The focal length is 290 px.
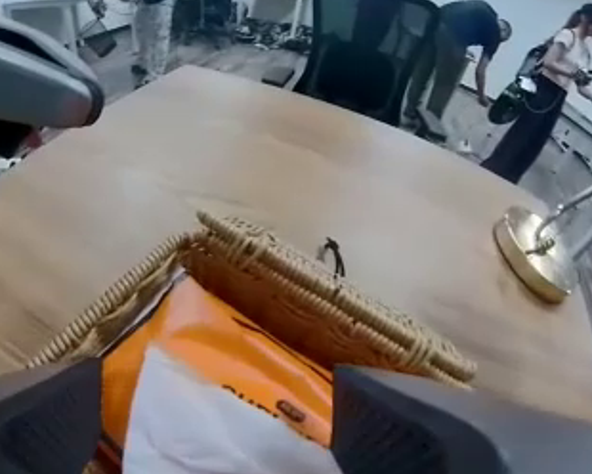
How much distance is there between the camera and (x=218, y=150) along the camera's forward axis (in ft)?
1.159

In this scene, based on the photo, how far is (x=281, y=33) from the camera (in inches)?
148.00

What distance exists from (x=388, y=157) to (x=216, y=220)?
0.375 meters

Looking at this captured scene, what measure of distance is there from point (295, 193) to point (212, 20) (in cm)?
403.5

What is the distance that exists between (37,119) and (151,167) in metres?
0.217

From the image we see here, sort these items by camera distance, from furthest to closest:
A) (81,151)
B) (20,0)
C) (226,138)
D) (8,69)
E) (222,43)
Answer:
(222,43) → (20,0) → (226,138) → (81,151) → (8,69)

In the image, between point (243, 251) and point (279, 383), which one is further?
point (243, 251)

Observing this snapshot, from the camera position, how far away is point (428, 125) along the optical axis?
953mm

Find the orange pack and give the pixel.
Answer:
[230, 364]

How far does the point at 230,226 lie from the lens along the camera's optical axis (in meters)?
0.151

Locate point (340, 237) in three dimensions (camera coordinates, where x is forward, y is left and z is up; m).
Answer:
(0.309, -0.047, -0.001)

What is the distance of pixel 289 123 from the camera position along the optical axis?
1.466ft

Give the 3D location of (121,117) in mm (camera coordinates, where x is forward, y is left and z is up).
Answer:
(352, 250, 180)

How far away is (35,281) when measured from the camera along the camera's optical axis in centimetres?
17.4

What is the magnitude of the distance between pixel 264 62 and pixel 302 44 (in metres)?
1.082

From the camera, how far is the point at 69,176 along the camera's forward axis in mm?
255

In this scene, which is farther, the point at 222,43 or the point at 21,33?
the point at 222,43

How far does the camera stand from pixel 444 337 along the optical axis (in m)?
0.264
